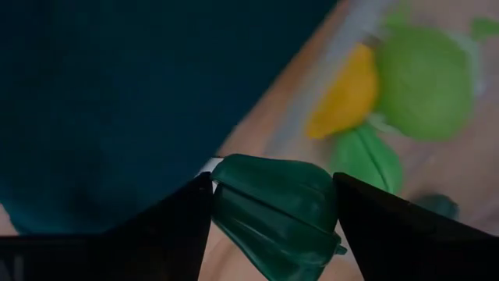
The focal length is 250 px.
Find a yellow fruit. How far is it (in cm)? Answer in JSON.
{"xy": [347, 104], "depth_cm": 14.2}
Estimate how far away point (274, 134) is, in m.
0.193
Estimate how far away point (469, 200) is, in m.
0.236
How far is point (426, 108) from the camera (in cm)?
13.6
